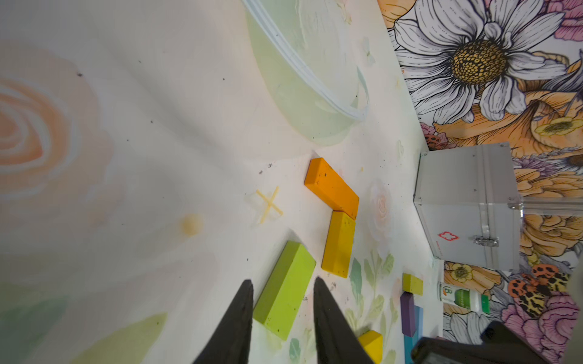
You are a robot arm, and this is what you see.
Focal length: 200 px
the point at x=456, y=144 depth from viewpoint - 59 cm
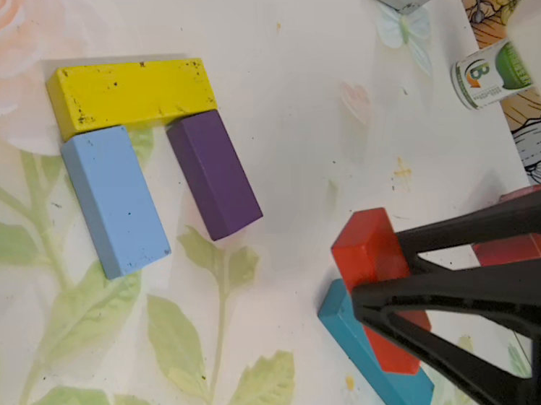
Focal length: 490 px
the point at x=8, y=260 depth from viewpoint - 18 cm
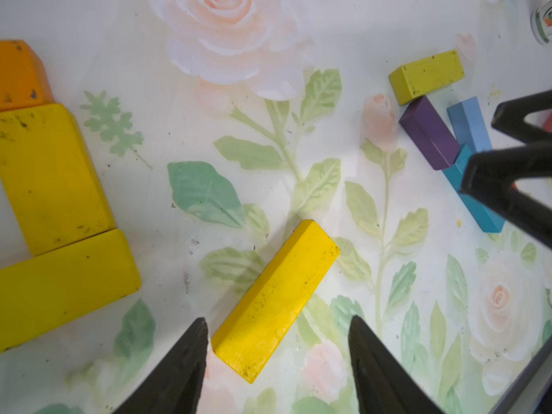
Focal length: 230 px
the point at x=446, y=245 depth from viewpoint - 22 cm
